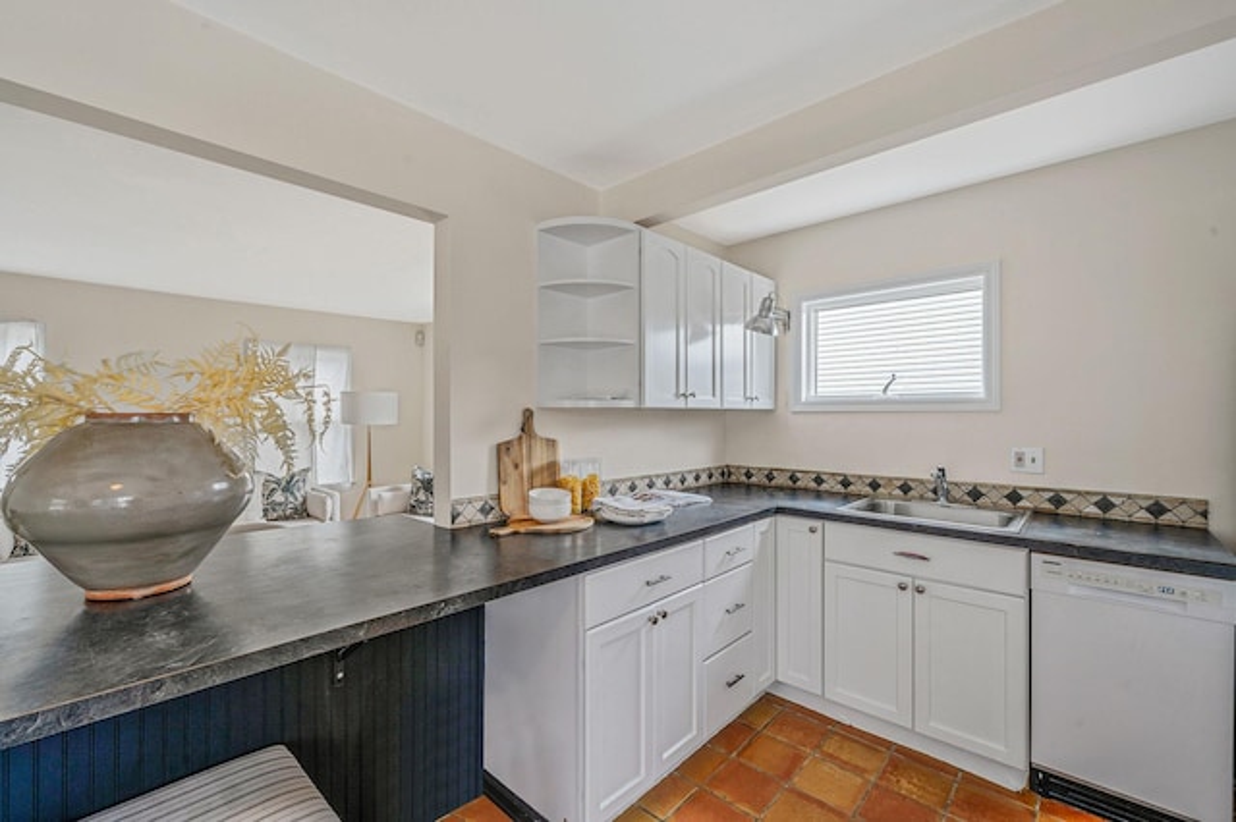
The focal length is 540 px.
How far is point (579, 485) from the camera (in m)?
2.250
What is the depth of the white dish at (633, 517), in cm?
203.9
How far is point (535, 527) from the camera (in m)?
1.931
